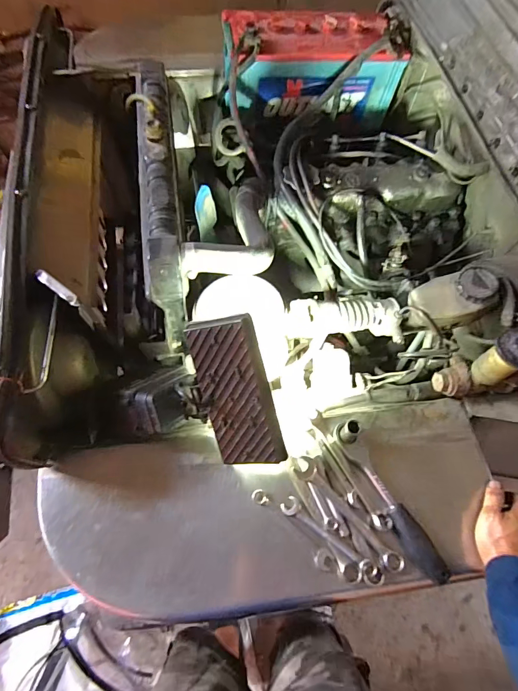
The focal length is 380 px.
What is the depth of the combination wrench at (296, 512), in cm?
54.4
